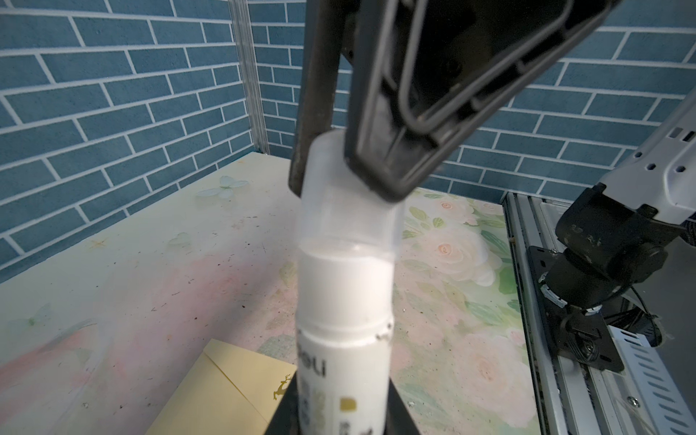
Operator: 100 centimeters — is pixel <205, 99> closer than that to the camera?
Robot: yes
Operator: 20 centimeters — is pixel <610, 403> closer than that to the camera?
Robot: no
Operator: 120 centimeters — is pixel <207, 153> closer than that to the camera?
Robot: yes
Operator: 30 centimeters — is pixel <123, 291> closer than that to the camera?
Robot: no
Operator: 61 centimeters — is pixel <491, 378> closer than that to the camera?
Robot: yes
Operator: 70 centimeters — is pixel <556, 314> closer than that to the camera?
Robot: yes
